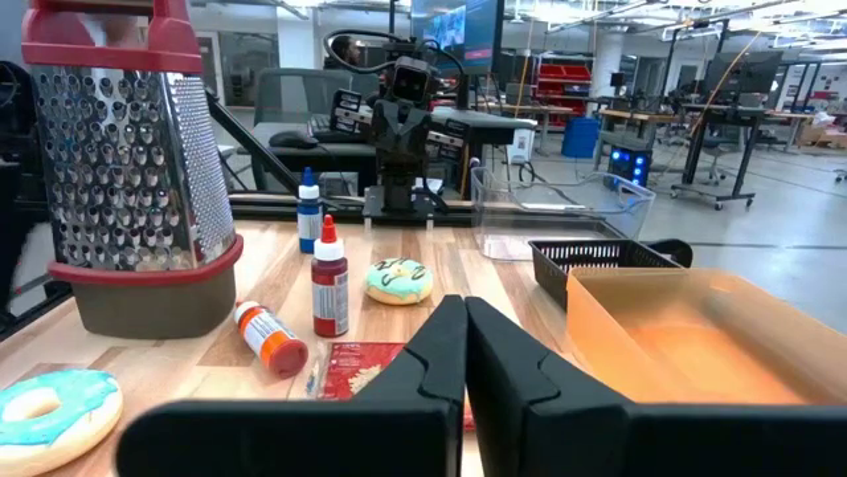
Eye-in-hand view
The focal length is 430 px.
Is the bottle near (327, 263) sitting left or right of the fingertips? Left
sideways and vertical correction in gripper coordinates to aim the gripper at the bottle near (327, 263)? 10.0cm to the left and 10.4cm down
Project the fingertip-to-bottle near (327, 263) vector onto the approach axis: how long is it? 26.8cm
